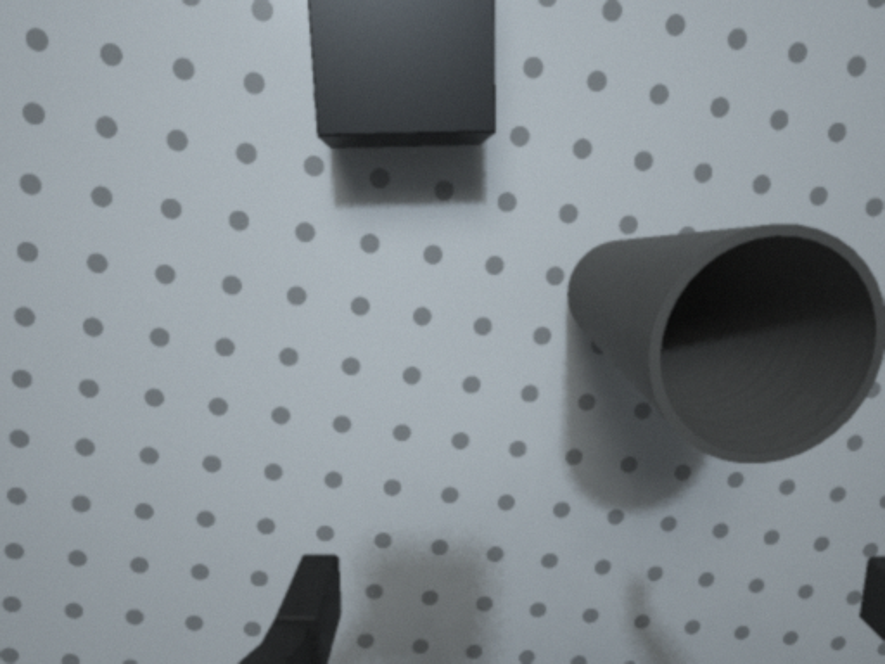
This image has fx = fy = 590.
How far does the hand have to reach forward to get level with the cup?
[a] 18.1 centimetres [b] 10.2 centimetres
Answer:
b
vertical distance from gripper axis to the box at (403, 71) (end-effector frame)?
[a] down: 12.2 centimetres [b] up: 12.2 centimetres
Answer:
b
Would the gripper still be short of pixel (868, 436) after advancing 35 centimetres in the direction it points?
[a] Yes [b] No
Answer:
b
